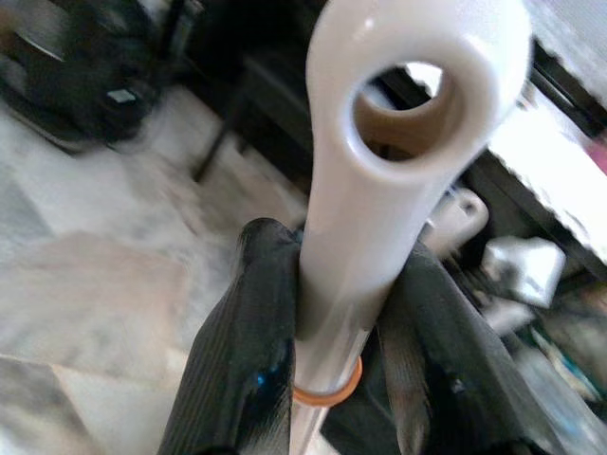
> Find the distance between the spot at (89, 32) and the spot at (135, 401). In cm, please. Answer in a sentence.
Taking depth into account, the spot at (89, 32) and the spot at (135, 401) are 77.2 cm apart.
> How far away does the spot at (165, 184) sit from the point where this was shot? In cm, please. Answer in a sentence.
By my estimate, the spot at (165, 184) is 110.4 cm from the camera.
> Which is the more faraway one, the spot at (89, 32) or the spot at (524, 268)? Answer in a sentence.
Between the spot at (89, 32) and the spot at (524, 268), the more distant from the lens is the spot at (89, 32).
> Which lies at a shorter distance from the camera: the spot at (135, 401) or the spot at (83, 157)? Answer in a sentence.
Of the spot at (135, 401) and the spot at (83, 157), the lower depth value goes to the spot at (135, 401).
